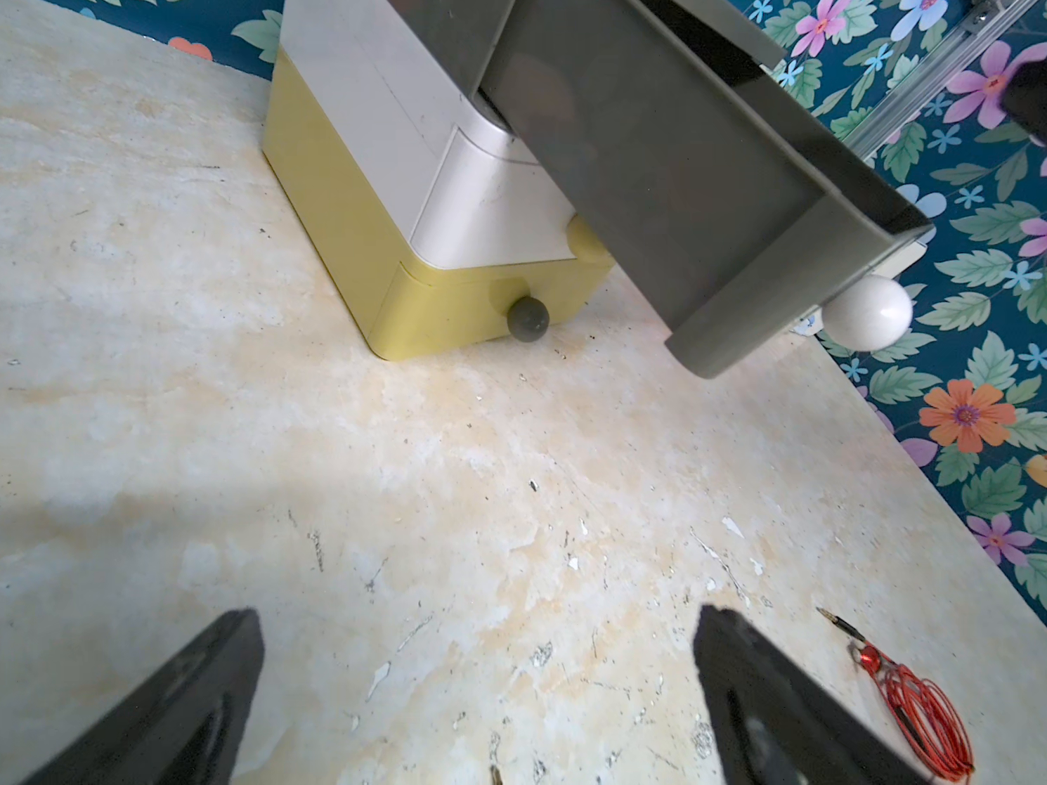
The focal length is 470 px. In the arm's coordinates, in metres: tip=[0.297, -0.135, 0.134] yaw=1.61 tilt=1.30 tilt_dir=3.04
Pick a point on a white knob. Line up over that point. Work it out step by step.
White knob: pixel (868, 315)
Spot straight below the gripper: (335, 742)
Offset right in the picture ≈ 0.138 m
Offset up in the picture ≈ 0.112 m
Picture right, in the arm's axes = (cos(yaw), sin(yaw)) = (cos(1.61), sin(1.61)) = (-0.039, 0.999)
Picture up, in the arm's axes = (-sin(yaw), cos(yaw)) = (-0.999, -0.039)
Move = offset right × picture right + offset up × picture up = 0.138 × (-0.039, 0.999) + 0.112 × (-0.999, -0.039) = (-0.117, 0.133) m
Target = tip + move = (0.297, -0.135) + (-0.117, 0.133) = (0.180, -0.002) m
Length of the move = √((-0.117)² + 0.133²) = 0.177 m
Already lined up (within 0.02 m)? 0.177 ≥ 0.02, so no
